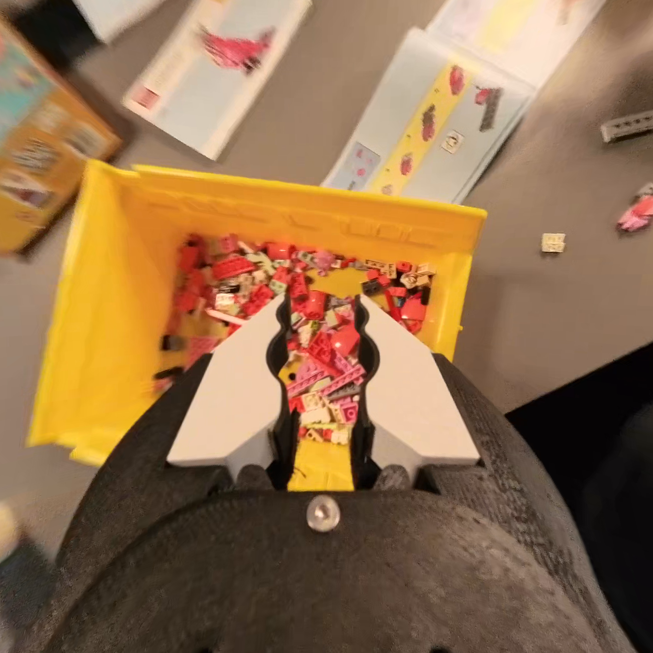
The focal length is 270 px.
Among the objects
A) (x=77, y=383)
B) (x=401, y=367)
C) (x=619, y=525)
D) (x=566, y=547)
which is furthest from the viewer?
(x=619, y=525)

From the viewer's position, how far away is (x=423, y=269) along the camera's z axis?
25.2 cm

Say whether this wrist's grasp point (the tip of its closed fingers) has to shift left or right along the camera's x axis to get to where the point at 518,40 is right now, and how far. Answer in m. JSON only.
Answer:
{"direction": "right", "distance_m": 0.185}

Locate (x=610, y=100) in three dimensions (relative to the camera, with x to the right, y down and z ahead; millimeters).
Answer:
(262, -208, 253)

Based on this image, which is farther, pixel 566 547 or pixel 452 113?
pixel 452 113

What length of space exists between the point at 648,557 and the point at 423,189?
393 mm

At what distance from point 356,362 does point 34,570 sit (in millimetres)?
428

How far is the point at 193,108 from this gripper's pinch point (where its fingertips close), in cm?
30.7

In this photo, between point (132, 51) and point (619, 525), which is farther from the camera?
point (132, 51)

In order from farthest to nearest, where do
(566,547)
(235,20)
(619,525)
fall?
(235,20), (619,525), (566,547)

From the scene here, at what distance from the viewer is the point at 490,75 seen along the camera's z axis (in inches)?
9.50

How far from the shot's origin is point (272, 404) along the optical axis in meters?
0.08

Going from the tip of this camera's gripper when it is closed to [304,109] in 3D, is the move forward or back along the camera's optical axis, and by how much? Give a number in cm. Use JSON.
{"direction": "forward", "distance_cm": 13.8}

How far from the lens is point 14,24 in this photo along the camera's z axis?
0.34 metres

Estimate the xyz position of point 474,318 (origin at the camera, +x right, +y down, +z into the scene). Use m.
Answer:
(0.141, -0.008, 0.262)

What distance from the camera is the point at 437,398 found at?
3.08 inches

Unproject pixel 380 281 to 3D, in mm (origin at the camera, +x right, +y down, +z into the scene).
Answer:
(52, -43, 265)

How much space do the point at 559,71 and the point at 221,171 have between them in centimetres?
34.5

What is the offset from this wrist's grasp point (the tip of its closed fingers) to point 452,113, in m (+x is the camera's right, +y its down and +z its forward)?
(0.115, -0.180, 0.099)

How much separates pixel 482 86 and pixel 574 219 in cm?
14.6

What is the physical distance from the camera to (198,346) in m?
0.29

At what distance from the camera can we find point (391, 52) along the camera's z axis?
280 millimetres

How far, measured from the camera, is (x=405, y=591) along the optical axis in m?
0.04

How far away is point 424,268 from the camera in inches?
9.92

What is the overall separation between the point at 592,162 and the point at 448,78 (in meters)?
0.15

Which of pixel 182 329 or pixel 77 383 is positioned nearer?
pixel 77 383

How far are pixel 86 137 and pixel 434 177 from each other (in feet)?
1.20
